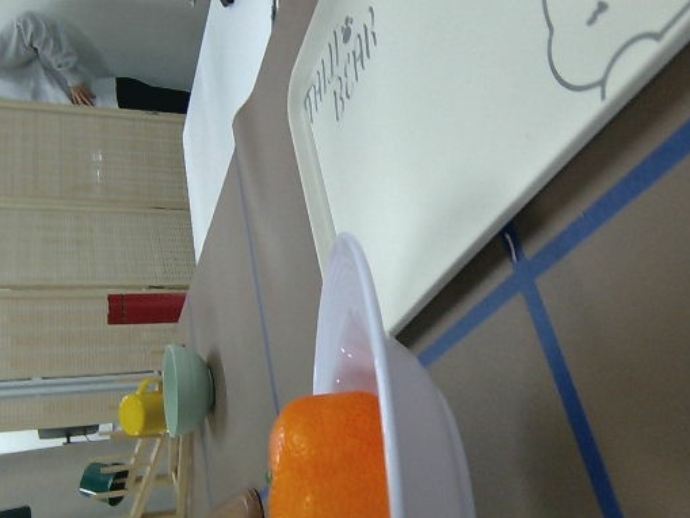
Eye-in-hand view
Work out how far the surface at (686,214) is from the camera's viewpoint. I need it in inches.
8.3
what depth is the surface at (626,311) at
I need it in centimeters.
23.3
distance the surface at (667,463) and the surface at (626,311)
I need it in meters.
0.055
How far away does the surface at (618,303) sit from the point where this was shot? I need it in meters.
0.236
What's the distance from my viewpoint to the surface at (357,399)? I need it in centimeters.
21.6
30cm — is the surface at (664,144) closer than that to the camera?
yes
